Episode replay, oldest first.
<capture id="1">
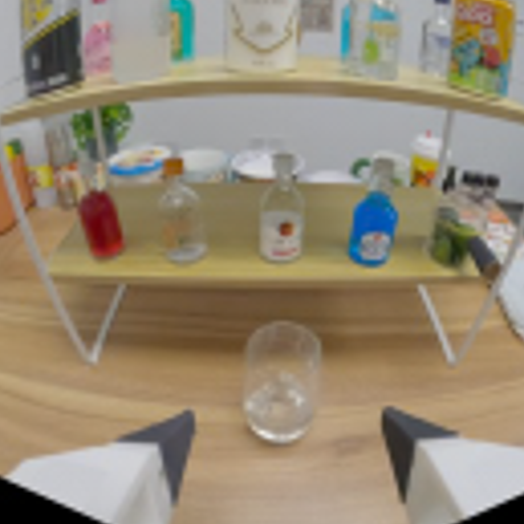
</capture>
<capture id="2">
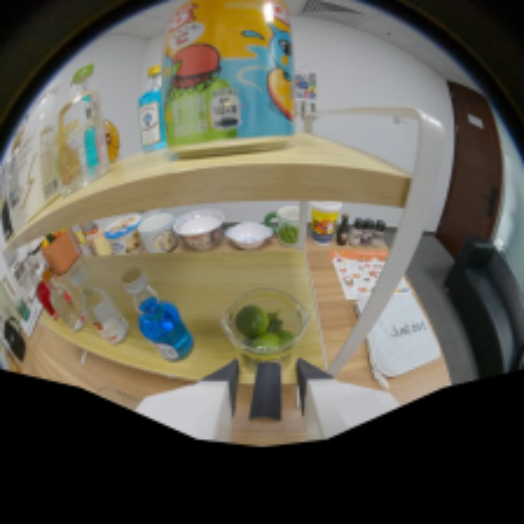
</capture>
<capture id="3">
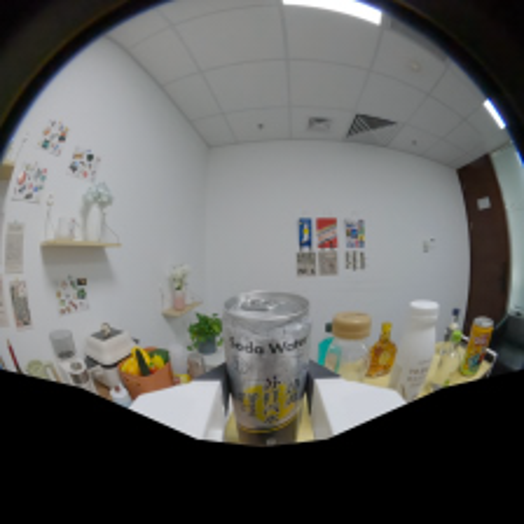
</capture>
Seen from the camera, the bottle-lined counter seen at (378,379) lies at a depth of 25.1 centimeters.
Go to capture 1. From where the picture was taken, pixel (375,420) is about 35.8 centimeters away.
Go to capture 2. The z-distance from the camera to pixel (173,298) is 23.6 centimeters.
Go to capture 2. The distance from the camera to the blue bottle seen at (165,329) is 14.3 centimeters.
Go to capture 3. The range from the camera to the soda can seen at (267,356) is 8.7 centimeters.
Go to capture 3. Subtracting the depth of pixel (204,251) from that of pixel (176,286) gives -73.6 centimeters.
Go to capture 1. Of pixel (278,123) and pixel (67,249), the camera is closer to pixel (67,249).
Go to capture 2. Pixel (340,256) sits 54.9 centimeters from the camera.
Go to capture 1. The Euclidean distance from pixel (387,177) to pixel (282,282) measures 13.0 centimeters.
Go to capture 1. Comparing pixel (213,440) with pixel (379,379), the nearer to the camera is pixel (213,440).
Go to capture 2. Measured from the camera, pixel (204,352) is 18.1 centimeters away.
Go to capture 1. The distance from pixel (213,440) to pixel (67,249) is 25.9 centimeters.
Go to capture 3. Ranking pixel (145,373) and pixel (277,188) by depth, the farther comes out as pixel (277,188).
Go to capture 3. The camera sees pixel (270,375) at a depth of 8.7 centimeters.
